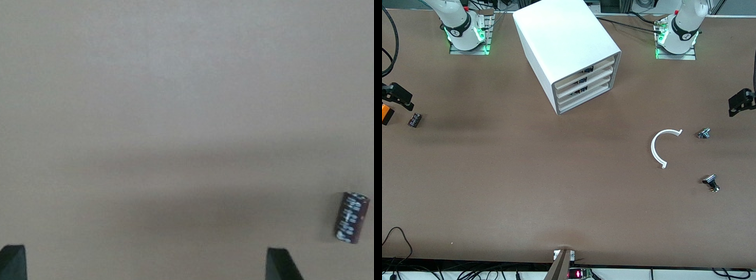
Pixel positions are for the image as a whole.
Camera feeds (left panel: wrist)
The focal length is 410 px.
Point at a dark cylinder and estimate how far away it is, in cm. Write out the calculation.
Location: (353, 219)
Edges: (343, 241), (357, 194)
Size in the image = √((357 − 343)² + (241 − 194)²) = 49 px
Real size ≈ 6.5 cm
Distance = focal length × real size ÷ size in the image = 410 × 6.5 ÷ 49 = 54.4 cm
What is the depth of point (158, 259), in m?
0.57
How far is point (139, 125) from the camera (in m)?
0.56
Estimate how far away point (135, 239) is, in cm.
56.7
